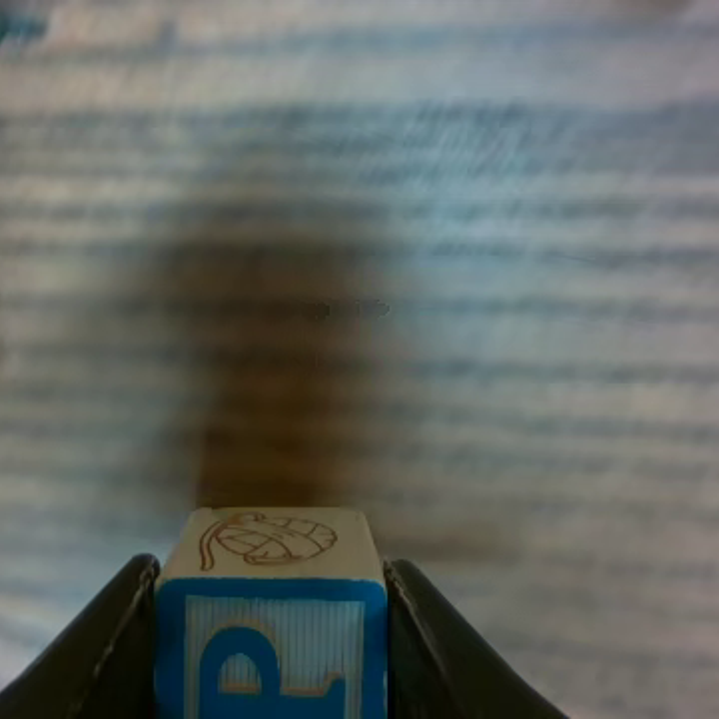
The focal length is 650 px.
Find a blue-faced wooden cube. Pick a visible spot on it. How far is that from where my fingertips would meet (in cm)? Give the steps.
Where the fingertips would meet: pixel (268, 595), depth ≈ 9.5 cm
Blue-faced wooden cube: pixel (272, 586), depth ≈ 7.9 cm
Ahead = object depth - fingertip depth = 7.9 - 9.5 = -1.6 cm
Right of the fingertips ≈ 0.1 cm
Down from the fingertips ≈ -0.7 cm
Straight-line distance = √(ahead² + right² + down²) = √((-1.6)² + 0.1² + (-0.7)²) = 1.7 cm
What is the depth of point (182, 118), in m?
0.10
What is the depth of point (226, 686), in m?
0.08
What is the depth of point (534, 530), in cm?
10.9
